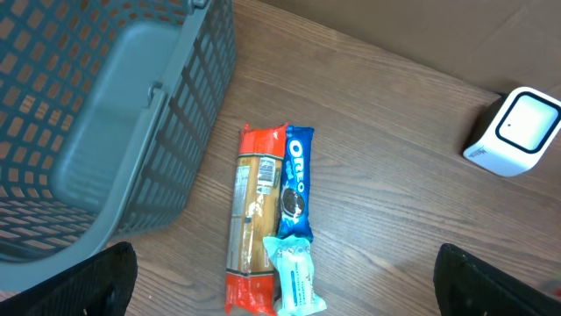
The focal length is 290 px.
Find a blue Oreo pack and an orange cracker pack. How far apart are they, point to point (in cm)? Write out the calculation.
Blue Oreo pack: at (294, 179), depth ≈ 46.2 cm
Orange cracker pack: at (254, 222), depth ≈ 43.0 cm
Gap across the image ≈ 8.8 cm
Depth gap = 46.2 - 43.0 = 3.2 cm
Distance = sqrt(gap across the image^2 + depth gap^2) = sqrt(8.8^2 + 3.2^2) = 9.4 cm
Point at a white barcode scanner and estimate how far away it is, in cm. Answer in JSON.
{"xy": [517, 127], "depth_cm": 44.8}
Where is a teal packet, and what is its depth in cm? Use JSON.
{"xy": [299, 303], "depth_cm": 41.0}
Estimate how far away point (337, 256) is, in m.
0.47
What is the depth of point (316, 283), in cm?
45.5
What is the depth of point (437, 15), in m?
0.46
